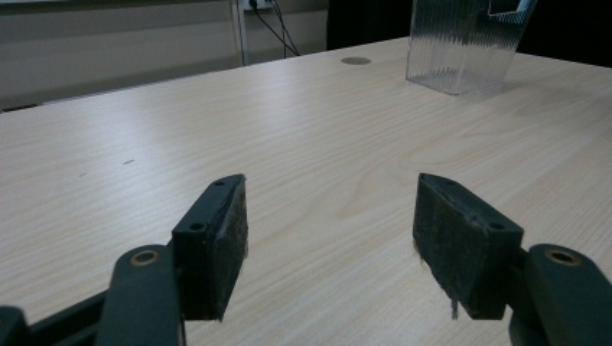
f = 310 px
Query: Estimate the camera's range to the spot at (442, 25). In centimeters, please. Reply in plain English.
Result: About 33.9 centimeters from the camera.
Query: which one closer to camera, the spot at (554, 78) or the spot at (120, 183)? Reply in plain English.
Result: The spot at (120, 183).
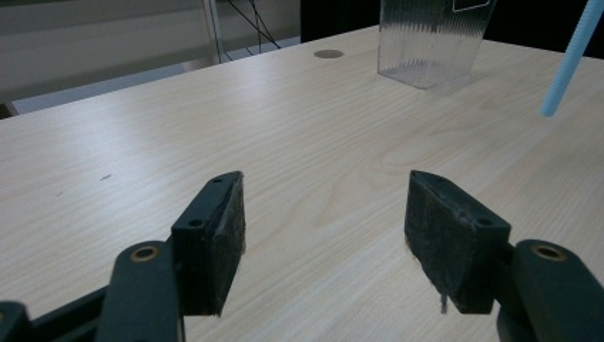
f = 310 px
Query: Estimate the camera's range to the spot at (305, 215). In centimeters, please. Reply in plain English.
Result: About 20.2 centimeters from the camera.
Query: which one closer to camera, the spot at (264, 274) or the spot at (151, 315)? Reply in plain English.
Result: The spot at (151, 315).
